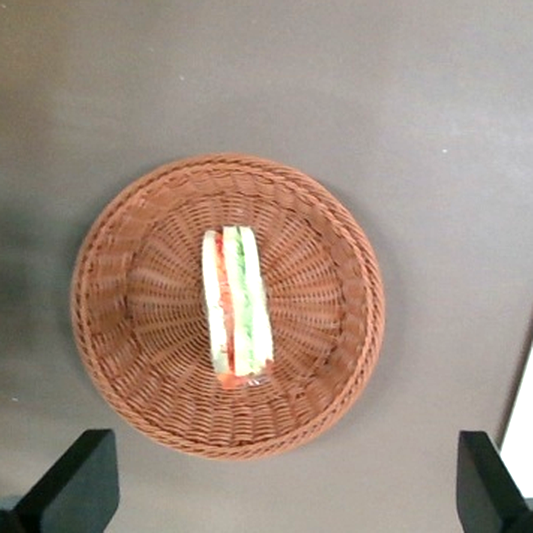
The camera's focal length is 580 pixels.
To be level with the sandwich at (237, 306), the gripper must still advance 0.34 meters.
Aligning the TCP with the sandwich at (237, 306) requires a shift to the left.
